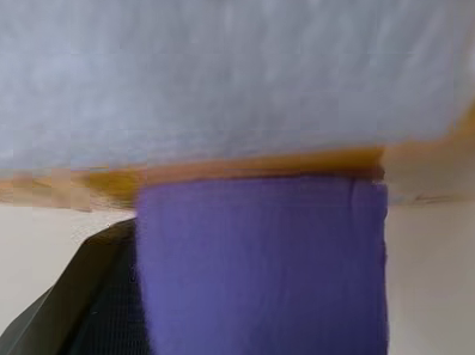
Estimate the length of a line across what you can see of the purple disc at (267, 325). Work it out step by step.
Actual size ≈ 3.3 cm
Opposite edges: (146, 325), (387, 325)
Apparent size = 387 − 146 = 241 px
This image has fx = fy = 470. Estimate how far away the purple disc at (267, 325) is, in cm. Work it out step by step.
Distance = focal length × actual size / apparent size = 470 × 3.3 / 241 = 6.4 cm
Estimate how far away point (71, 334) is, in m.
0.061
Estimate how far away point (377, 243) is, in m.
0.062
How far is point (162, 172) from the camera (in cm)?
5.5
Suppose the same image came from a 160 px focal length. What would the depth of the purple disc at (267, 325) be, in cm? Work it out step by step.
Distance = focal length × actual size / apparent size = 160 × 3.3 / 241 = 2.2 cm
